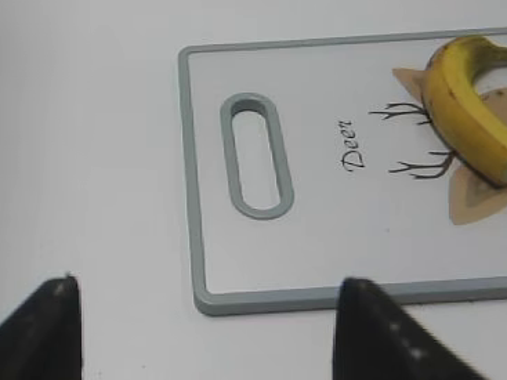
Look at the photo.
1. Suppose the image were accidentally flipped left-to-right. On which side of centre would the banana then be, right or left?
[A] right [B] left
[B] left
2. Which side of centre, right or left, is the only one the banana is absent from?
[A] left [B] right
[A] left
